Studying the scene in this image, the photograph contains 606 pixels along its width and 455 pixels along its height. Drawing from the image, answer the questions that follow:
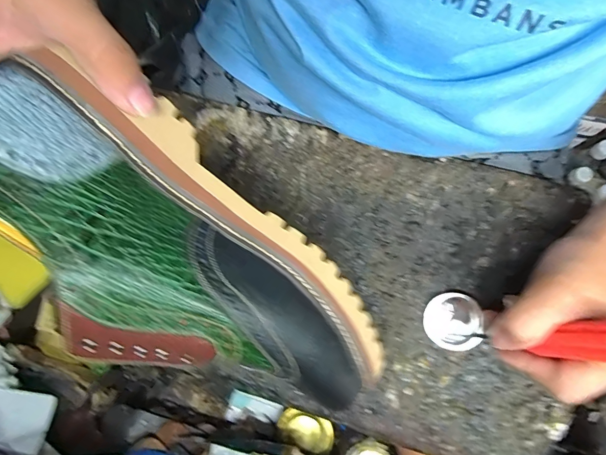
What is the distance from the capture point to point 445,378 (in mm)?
327

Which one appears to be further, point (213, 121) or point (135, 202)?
point (213, 121)

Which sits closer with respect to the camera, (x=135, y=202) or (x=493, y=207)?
(x=135, y=202)

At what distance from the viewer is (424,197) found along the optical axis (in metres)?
0.33

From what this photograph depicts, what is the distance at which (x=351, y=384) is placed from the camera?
0.26 m

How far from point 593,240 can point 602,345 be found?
0.225 ft

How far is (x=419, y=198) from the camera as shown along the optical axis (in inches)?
12.95

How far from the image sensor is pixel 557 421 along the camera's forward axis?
0.31m

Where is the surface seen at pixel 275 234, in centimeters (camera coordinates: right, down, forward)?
(-1.7, 0.4, 23.2)

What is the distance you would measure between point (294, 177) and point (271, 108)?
7.2cm

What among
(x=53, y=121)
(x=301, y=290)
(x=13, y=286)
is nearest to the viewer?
(x=53, y=121)

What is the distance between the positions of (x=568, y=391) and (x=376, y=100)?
0.715 ft

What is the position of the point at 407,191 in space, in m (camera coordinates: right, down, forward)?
(0.092, -0.032, 0.330)

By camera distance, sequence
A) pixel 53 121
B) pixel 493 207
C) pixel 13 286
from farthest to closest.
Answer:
pixel 13 286 → pixel 493 207 → pixel 53 121

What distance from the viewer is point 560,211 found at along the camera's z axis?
1.038 ft

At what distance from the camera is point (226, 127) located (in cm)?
34.5

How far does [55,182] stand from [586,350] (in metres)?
0.29

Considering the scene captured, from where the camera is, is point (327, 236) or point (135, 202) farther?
point (327, 236)

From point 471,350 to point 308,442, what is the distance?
521 millimetres

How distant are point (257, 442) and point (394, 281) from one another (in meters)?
0.49

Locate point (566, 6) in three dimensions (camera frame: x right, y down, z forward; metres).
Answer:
(0.136, -0.115, 0.193)

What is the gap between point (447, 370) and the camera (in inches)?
12.84

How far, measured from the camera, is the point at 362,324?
0.26 metres
